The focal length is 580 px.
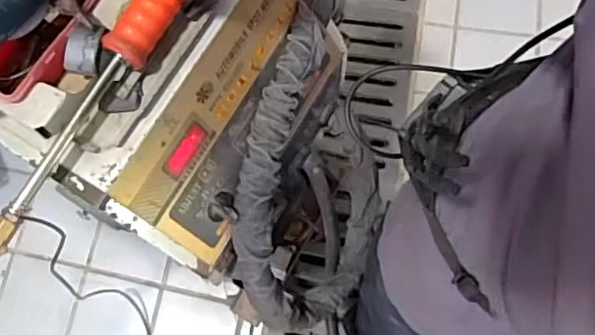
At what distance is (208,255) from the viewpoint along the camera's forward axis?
28.40 inches

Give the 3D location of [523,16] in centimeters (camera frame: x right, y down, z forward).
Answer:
(60.0, -41.1, 161.2)

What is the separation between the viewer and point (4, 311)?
138.6 centimetres

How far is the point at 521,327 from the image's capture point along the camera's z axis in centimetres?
47.4

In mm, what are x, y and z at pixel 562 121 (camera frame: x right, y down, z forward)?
(160, -30, 377)

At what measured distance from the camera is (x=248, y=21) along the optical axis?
2.190 feet

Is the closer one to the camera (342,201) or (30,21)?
(30,21)

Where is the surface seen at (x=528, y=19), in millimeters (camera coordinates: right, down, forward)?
(612, -403, 1614)

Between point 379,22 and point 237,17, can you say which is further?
point 379,22

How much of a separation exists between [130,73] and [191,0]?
109mm

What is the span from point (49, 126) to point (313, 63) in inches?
12.65

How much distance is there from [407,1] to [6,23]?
4.198 ft

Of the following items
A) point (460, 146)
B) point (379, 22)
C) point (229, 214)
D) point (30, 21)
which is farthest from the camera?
point (379, 22)

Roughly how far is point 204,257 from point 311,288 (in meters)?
0.244

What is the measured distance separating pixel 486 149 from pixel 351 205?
1.463ft

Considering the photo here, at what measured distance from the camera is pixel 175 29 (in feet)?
2.071

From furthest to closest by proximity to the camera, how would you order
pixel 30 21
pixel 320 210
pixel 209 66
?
1. pixel 320 210
2. pixel 209 66
3. pixel 30 21

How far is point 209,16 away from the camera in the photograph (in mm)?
629

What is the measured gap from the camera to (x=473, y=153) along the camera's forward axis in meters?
0.491

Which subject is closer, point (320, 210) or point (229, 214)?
point (229, 214)

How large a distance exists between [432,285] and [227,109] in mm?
291

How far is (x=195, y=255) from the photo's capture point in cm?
70.5

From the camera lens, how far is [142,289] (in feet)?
4.617
